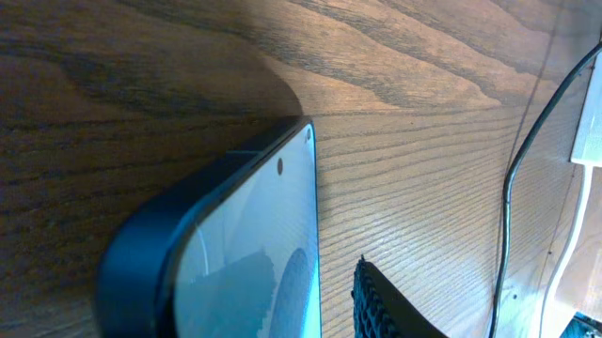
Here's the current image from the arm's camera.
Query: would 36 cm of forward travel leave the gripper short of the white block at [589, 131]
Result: no
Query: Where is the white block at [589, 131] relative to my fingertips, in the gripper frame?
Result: Go 28.6 cm right, 2.7 cm down and 21.8 cm forward.
